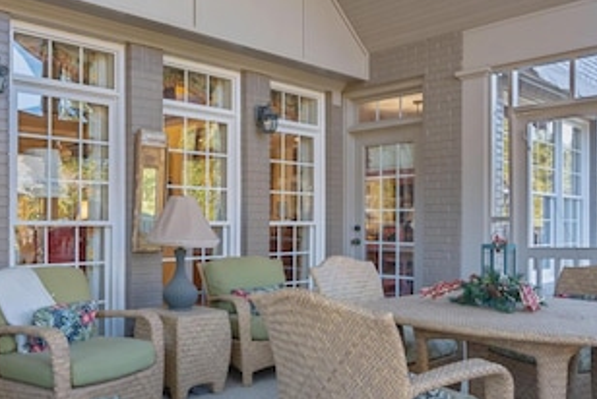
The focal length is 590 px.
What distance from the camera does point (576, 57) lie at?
5422mm

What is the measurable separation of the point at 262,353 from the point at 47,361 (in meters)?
1.91

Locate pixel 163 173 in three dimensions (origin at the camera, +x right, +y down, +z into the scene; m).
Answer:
(-1.14, -0.22, 4.79)

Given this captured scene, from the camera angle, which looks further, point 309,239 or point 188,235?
point 309,239

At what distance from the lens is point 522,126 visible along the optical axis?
18.9 feet

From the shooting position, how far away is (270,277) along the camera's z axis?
5107 millimetres

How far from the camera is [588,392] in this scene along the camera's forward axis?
3.39m

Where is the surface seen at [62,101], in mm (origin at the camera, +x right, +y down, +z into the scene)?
(-1791, -745, 4240)

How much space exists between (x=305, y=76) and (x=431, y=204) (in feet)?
5.95

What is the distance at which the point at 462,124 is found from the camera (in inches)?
231

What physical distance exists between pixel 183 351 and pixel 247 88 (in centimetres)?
278

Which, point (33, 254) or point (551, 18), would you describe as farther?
point (551, 18)

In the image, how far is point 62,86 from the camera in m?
4.19

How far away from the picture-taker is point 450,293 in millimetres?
3478

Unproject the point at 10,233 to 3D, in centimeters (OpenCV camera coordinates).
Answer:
(-202, 24, 381)

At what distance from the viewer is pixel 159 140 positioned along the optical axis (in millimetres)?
4707

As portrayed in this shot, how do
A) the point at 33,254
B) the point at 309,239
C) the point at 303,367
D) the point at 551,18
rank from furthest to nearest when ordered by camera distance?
1. the point at 309,239
2. the point at 551,18
3. the point at 33,254
4. the point at 303,367

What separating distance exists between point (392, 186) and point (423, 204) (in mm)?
455

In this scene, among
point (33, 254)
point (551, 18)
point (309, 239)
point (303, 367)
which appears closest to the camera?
point (303, 367)

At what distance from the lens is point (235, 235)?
18.3ft

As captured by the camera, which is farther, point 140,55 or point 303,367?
point 140,55

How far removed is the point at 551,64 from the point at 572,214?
1.30 m

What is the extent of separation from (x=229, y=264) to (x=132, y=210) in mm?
931
